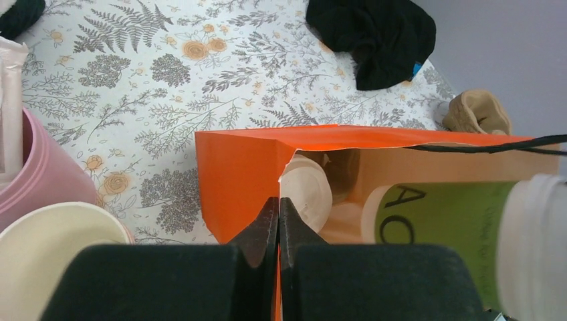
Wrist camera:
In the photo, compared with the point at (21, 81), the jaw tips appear lower.
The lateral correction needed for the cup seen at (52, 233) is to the left.
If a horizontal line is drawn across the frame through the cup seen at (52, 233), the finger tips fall above it.
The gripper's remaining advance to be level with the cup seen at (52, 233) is 1 in.
